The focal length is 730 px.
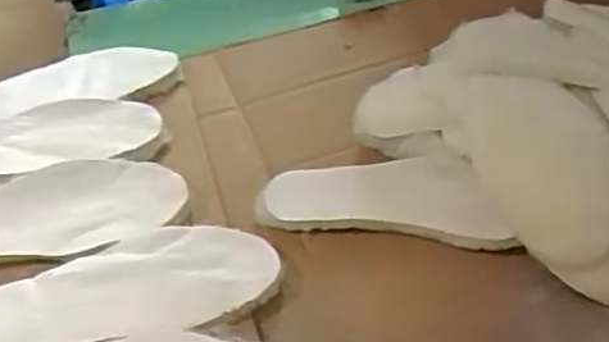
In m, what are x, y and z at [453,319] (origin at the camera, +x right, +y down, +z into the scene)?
(0.112, 0.112, 0.544)

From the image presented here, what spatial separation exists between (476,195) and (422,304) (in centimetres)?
10.3

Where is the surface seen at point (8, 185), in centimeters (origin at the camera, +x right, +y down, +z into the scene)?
(-25.4, 1.2, 65.0)

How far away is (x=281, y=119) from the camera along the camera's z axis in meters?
0.730

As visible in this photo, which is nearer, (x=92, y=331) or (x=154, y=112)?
(x=92, y=331)

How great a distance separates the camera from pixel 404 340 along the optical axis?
1.757 ft

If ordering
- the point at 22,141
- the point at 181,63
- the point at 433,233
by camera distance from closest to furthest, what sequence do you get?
1. the point at 433,233
2. the point at 22,141
3. the point at 181,63

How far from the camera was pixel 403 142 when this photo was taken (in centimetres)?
63.9

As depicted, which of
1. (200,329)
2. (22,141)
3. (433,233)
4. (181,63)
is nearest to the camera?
(200,329)

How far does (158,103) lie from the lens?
2.421ft

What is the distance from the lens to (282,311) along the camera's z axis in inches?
22.07

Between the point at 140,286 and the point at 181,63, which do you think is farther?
the point at 181,63

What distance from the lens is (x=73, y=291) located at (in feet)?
1.872

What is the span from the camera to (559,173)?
55.0cm

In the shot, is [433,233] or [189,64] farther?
[189,64]

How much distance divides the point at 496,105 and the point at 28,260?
401 mm

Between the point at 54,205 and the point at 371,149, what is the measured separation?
0.909 ft

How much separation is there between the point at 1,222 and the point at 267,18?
45.3 centimetres

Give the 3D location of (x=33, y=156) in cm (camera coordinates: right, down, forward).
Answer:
(-24.2, -1.3, 67.5)

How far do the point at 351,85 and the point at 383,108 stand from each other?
108 mm

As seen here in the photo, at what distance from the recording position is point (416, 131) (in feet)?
2.086

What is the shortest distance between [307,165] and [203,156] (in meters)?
0.102

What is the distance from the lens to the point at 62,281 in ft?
1.901
